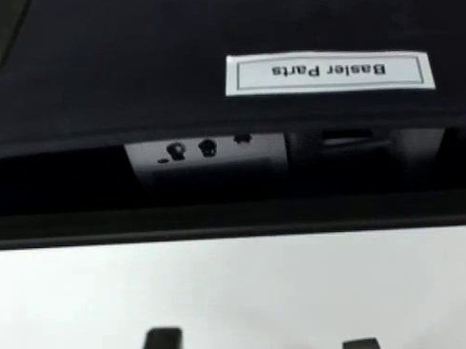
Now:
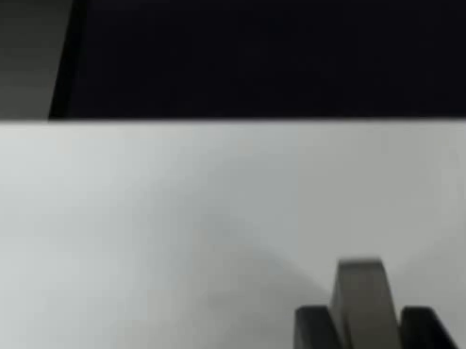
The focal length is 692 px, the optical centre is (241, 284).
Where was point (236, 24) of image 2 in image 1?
out of view
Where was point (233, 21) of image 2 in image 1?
out of view
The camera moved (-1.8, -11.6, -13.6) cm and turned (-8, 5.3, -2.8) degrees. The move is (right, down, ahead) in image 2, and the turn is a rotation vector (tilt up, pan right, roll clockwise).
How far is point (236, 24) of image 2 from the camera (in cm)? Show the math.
Same point in image 1: out of view, so can't triangulate
Depth ≈ 55.9 cm
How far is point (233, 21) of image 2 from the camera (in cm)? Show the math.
Same point in image 1: out of view, so can't triangulate
Depth ≈ 56.3 cm
